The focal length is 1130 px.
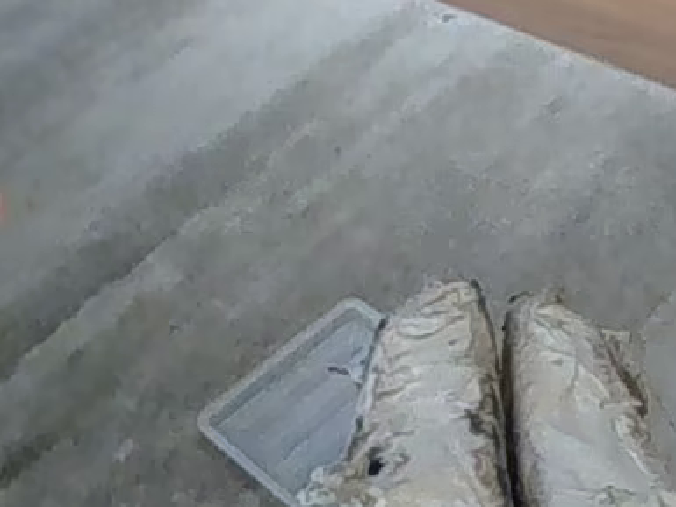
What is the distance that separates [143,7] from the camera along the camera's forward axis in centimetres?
140.7

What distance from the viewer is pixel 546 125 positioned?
113.7 centimetres

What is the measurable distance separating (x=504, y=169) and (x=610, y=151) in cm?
10.2

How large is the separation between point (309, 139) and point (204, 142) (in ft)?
0.365

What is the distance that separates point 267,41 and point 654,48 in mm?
426

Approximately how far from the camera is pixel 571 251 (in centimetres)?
100.8

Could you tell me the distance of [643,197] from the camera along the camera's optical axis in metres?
1.042

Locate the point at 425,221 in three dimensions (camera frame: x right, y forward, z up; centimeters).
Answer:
(8.2, 106.3, 2.7)

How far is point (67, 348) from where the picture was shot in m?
1.019

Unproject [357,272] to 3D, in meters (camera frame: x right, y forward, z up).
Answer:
(0.018, 1.031, -0.020)

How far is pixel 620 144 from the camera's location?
43.26 inches

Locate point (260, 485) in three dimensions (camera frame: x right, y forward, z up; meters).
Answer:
(-0.061, 0.879, -0.183)

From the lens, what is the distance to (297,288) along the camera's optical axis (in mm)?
1029

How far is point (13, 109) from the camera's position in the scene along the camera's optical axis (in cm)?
129.7

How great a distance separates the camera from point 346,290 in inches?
39.97
